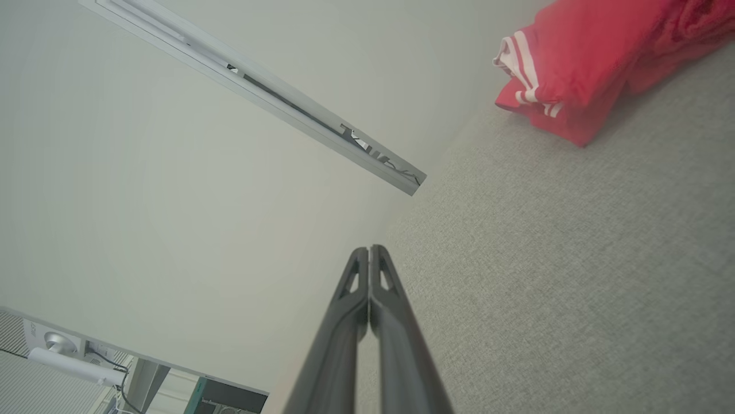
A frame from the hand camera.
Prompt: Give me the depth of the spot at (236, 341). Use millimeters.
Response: Around 937 millimeters.

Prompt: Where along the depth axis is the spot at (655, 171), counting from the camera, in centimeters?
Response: Looks like 15.2 centimeters.

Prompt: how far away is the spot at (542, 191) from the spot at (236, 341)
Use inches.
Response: Around 40.6 inches.

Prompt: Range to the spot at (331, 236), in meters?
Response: Estimated at 0.790 meters.

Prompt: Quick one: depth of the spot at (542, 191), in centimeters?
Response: It's about 21.3 centimeters away.

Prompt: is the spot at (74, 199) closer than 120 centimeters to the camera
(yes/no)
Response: Yes

